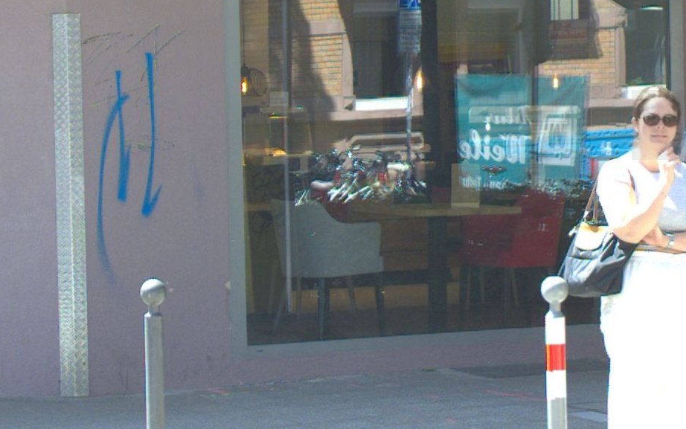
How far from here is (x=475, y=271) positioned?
1833 cm

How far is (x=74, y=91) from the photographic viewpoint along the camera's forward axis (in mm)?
13527

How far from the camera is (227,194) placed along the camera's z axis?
13.9 meters

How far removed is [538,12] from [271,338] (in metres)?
9.09

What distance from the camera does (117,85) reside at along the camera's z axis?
13.6m

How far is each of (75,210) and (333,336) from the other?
3.53 m

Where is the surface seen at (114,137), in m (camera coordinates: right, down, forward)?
(-1.21, -0.41, 13.53)

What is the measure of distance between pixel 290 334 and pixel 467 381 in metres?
1.23

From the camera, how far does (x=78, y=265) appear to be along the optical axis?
1353 cm

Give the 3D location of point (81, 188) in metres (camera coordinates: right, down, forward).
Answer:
(-1.39, -0.14, 13.48)

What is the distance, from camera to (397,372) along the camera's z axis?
14390mm

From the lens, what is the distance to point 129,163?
13.6m

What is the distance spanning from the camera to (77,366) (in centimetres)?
1352

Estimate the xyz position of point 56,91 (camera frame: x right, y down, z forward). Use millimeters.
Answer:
(-1533, -656, 13587)

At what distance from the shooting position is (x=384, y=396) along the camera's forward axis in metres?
13.4
